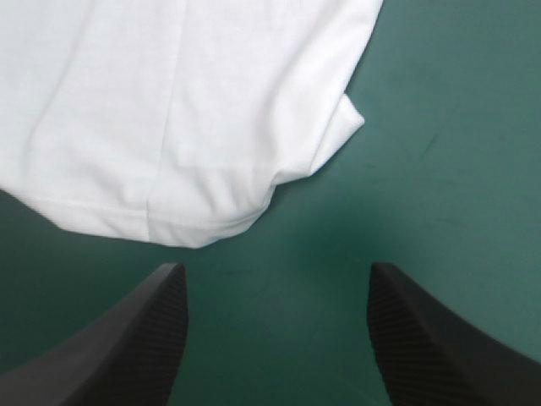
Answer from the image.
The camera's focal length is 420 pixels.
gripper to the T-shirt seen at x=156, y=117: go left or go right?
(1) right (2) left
(2)
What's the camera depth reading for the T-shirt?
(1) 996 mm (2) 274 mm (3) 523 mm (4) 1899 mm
(2)
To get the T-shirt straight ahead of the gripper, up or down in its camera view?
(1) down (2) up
(2)
